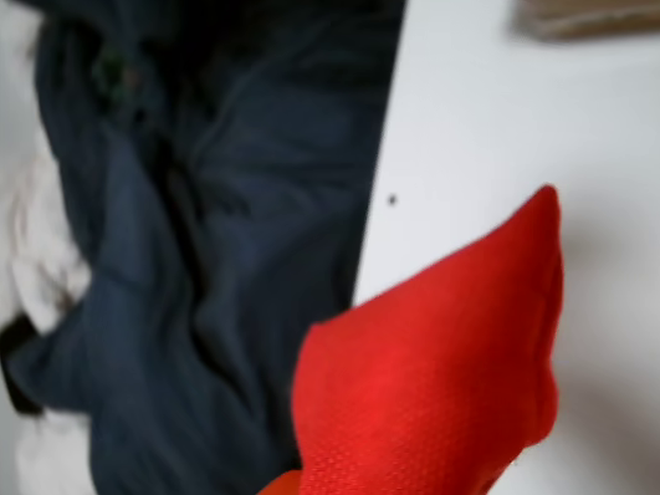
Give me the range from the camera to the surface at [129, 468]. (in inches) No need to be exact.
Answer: Approximately 25 inches.
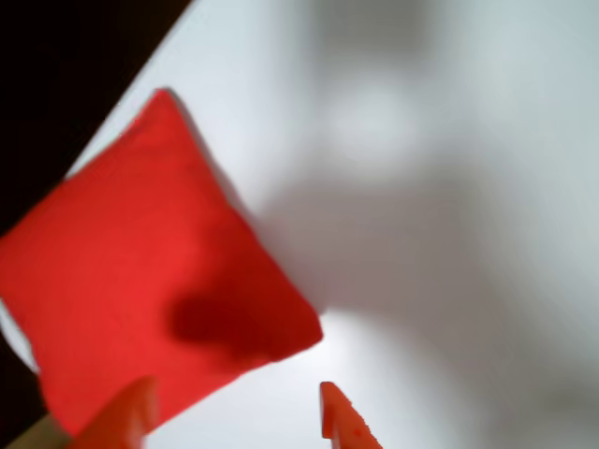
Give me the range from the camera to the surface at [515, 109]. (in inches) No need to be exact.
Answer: Approximately 4 inches.
